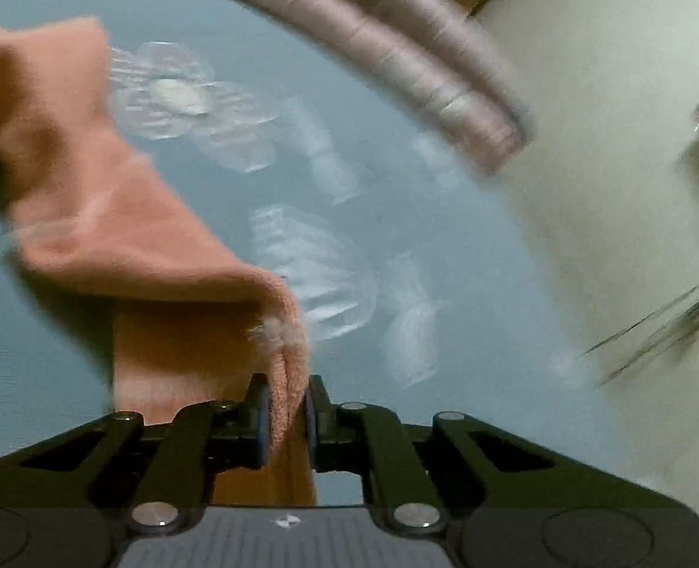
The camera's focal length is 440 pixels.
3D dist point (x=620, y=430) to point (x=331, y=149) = 605 millimeters
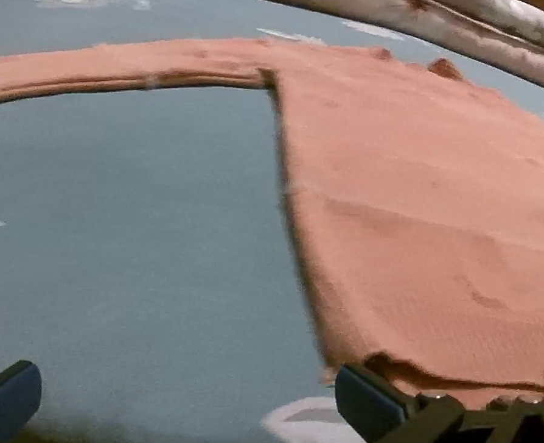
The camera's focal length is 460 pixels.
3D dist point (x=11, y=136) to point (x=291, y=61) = 317 millimeters
